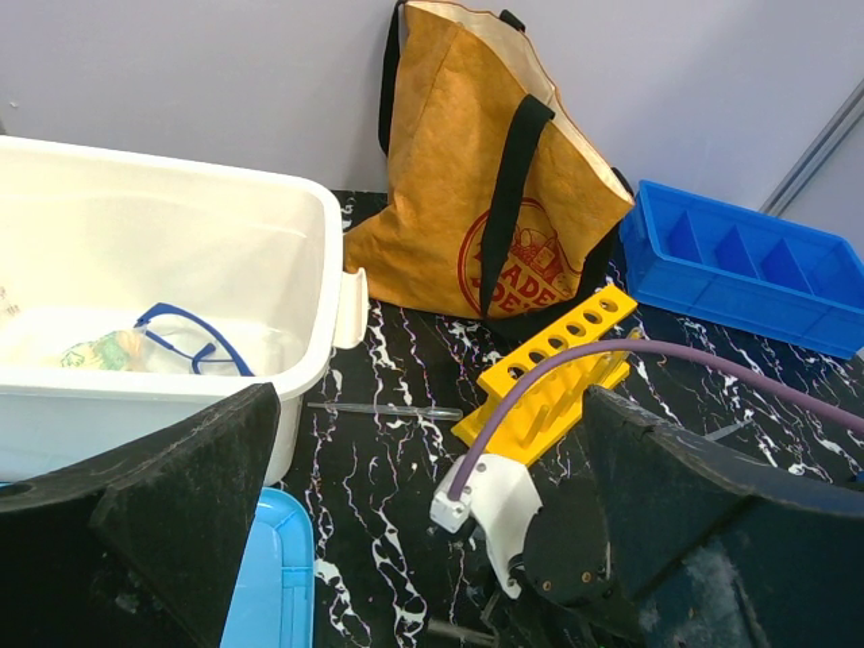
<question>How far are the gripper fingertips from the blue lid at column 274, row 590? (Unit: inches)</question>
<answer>12.7 inches</answer>
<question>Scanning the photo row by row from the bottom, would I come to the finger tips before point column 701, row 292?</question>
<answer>yes</answer>
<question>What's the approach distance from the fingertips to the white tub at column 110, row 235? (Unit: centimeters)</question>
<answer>28.4 centimeters</answer>
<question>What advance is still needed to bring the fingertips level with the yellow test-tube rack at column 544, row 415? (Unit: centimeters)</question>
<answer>16.6 centimeters</answer>
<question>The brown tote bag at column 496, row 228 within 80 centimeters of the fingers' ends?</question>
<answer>yes</answer>
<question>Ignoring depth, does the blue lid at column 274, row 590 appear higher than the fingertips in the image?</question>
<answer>no</answer>
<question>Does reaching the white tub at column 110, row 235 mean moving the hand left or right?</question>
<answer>left</answer>
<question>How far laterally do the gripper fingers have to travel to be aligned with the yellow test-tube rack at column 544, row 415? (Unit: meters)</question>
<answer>right by 0.100 meters</answer>
